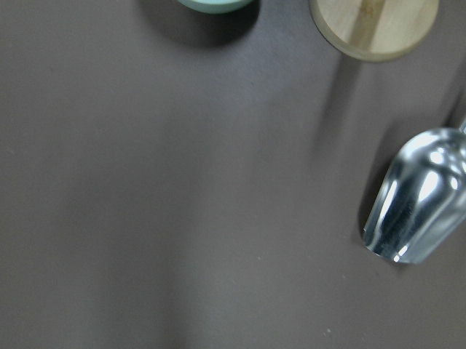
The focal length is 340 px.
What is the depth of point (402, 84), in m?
0.382
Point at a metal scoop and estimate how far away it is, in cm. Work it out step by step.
Location: (419, 206)
Edge pixels: (398, 261), (453, 128)
Span in pixels = √((453 − 398)² + (261 − 128)²) = 144 px
Real span ≈ 14.8 cm
Depth = focal length × real span ÷ span in pixels = 340 × 14.8 ÷ 144 = 34.9 cm
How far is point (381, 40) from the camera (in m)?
0.372
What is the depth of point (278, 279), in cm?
35.7
